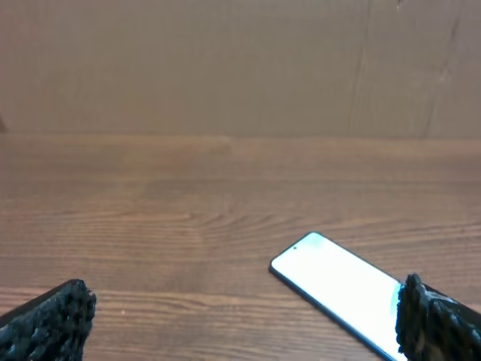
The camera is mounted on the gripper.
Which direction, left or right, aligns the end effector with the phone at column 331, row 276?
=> right
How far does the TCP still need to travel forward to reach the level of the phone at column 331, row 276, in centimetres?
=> about 16.8 cm
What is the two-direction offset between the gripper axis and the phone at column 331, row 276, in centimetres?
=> right 7.9 cm; down 14.6 cm
